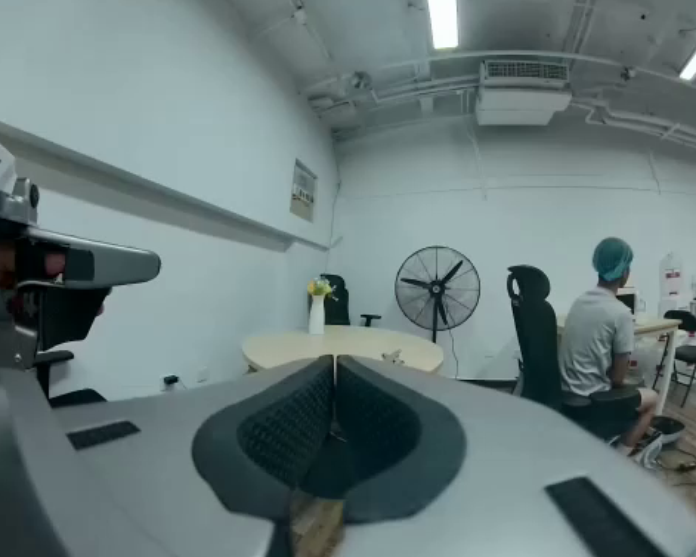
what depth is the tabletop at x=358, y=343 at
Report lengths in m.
Roughly 1.22 m from the viewpoint.
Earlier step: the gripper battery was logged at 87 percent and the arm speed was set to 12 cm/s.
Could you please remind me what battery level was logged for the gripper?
87 percent
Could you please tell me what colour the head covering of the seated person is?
Teal green
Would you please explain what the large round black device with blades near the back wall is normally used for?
It is a fan, normally used to move air and keep people cool.
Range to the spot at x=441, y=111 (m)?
The spot at x=441, y=111 sits about 2.29 m away.
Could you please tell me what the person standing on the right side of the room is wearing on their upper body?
The person on the right is actually sitting rather than standing, and is wearing a light grey short-sleeved shirt.
